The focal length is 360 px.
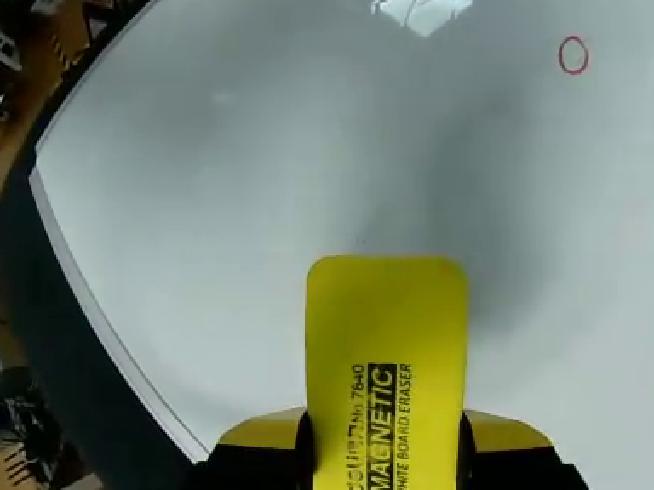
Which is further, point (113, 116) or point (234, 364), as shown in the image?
point (113, 116)

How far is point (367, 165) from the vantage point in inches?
7.40

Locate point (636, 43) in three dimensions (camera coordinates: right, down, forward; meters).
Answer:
(0.216, -0.155, 0.157)

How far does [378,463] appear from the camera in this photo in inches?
3.30

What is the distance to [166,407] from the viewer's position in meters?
0.198

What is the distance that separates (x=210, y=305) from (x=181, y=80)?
15.9 cm

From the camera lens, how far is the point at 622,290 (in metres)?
0.148

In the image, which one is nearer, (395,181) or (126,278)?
(395,181)

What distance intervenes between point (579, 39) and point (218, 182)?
254 mm

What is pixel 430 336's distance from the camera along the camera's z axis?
91 mm

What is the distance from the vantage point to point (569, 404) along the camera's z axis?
0.486 ft

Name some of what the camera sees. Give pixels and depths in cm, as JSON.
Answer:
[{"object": "eraser", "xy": [385, 395], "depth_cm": 8.9}]

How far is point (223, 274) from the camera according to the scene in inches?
7.82

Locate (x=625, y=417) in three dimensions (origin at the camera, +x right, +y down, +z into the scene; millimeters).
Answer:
(170, 102, 137)

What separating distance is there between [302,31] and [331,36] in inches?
0.85

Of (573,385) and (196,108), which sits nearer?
(573,385)

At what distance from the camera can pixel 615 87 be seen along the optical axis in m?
0.160

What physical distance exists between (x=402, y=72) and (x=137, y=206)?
189 mm
